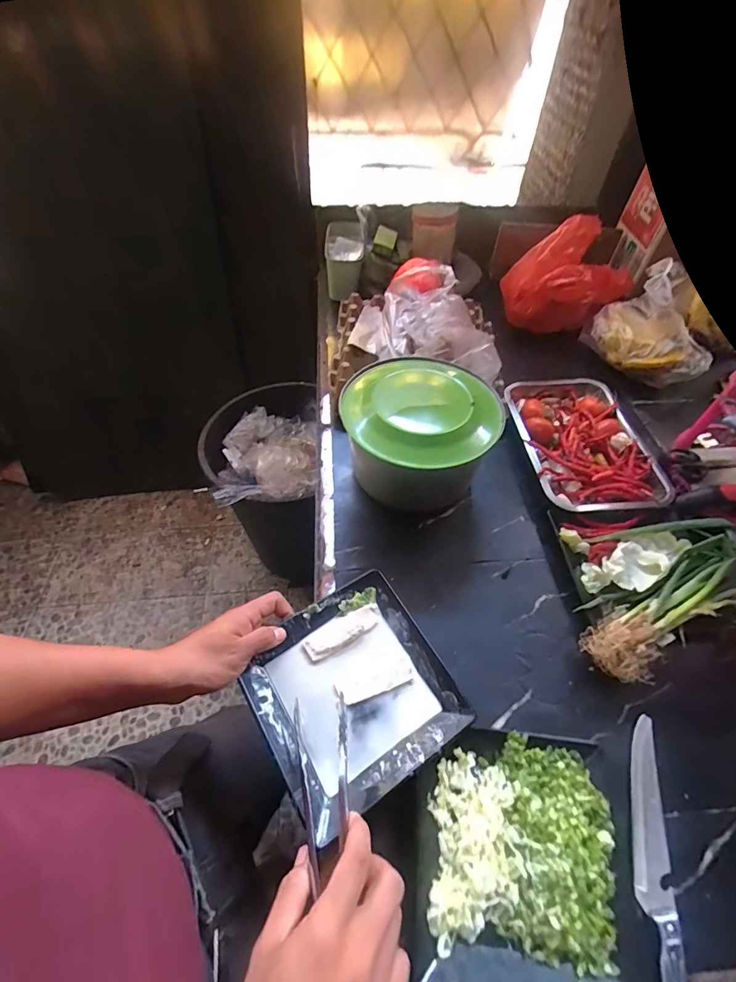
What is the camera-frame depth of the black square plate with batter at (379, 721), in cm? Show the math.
Opposite edges: (291, 617), (401, 783)
Actual span across the view ≈ 21.6 cm
Span in the image = sqrt((401 - 291)^2 + (783 - 617)^2) = 199 px
Focal length ≈ 400 px
Distance from the camera = focal length * actual span / span in the image = 400 * 21.6 / 199 = 43.4 cm
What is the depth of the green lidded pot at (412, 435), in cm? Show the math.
Opposite edges: (338, 417), (506, 417)
Actual span across the view ≈ 26.1 cm
Span in the image = 506 - 338 = 168 px
Distance from the camera = focal length * actual span / span in the image = 400 * 26.1 / 168 = 62.1 cm
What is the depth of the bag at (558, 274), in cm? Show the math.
Opposite edges: (500, 293), (601, 225)
Actual span across the view ≈ 27.7 cm
Span in the image = sqrt((601 - 500)^2 + (293 - 225)^2) = 122 px
Distance from the camera = focal length * actual span / span in the image = 400 * 27.7 / 122 = 90.8 cm
